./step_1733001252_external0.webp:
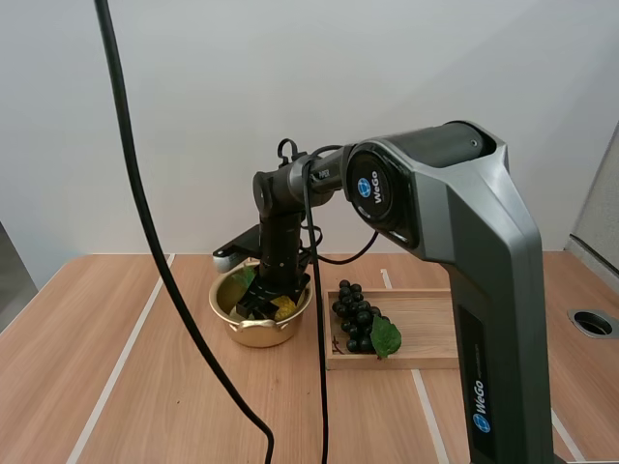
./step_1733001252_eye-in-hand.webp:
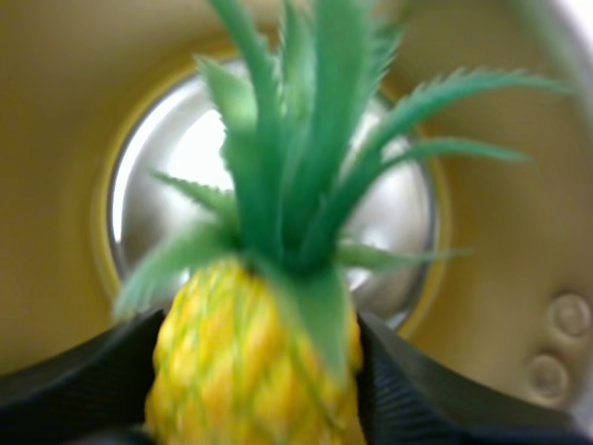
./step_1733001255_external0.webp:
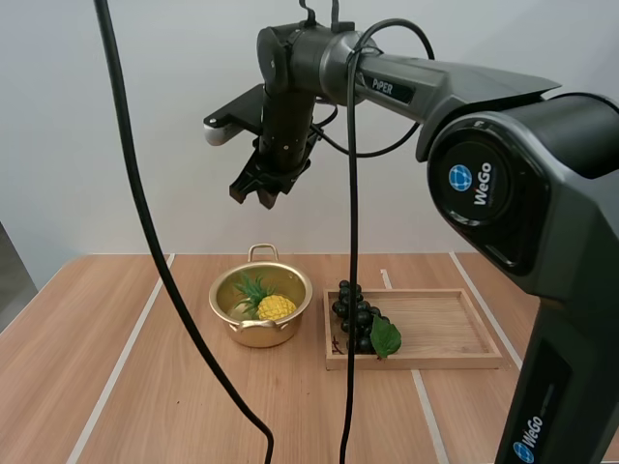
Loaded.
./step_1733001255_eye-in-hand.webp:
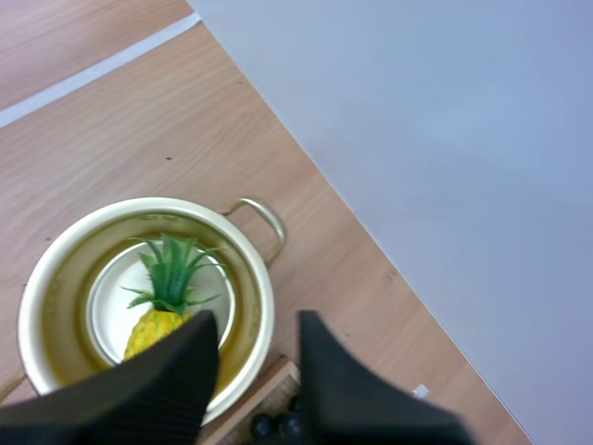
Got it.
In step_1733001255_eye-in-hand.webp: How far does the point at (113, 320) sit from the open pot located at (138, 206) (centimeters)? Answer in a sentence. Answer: Taking depth into account, the open pot located at (138, 206) and the point at (113, 320) are 10.7 cm apart.
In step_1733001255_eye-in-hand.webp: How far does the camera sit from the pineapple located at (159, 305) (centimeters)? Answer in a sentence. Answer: Seen from the camera, the pineapple located at (159, 305) lies at a depth of 26.6 cm.
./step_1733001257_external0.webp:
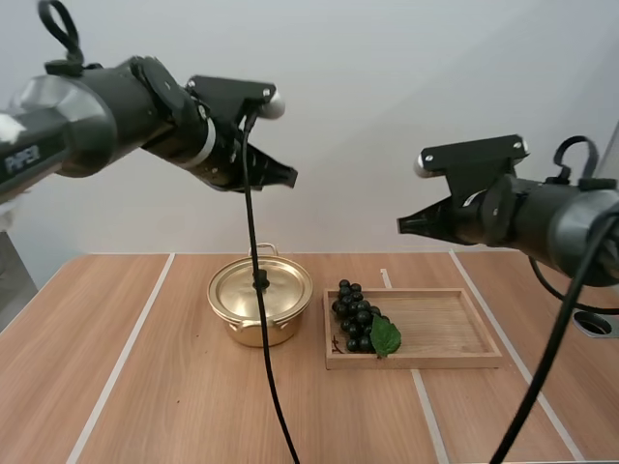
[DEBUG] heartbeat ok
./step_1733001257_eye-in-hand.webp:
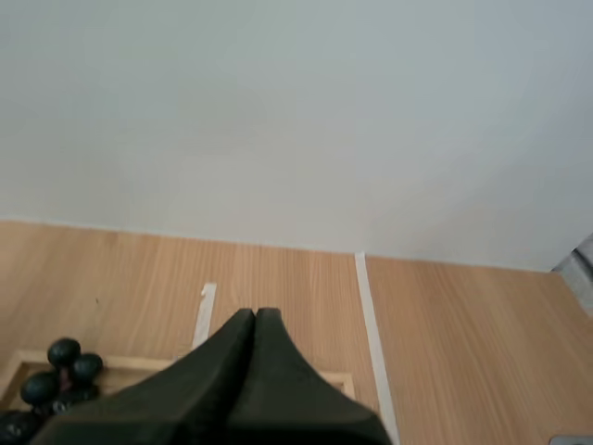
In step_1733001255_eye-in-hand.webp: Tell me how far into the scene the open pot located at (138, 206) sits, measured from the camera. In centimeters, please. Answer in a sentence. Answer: The distance from the camera to the open pot located at (138, 206) is 25.5 cm.
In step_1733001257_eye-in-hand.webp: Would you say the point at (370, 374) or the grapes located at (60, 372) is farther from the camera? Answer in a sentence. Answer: Between the point at (370, 374) and the grapes located at (60, 372), the one lying at greater depth is the point at (370, 374).
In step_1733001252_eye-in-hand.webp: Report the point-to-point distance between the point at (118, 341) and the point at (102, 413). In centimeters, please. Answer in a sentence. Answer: The estimated distance from the point at (102, 413) to the point at (118, 341) is 1.6 cm.
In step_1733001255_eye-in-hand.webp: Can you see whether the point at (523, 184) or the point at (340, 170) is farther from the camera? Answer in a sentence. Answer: From the camera's viewpoint, the farther of the point at (523, 184) and the point at (340, 170) is the point at (340, 170).
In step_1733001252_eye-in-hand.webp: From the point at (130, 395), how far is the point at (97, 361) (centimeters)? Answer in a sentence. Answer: Going straight from the point at (130, 395) to the point at (97, 361) covers 1.7 cm.
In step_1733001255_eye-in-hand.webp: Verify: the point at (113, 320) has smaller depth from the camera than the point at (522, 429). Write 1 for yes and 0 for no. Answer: 1
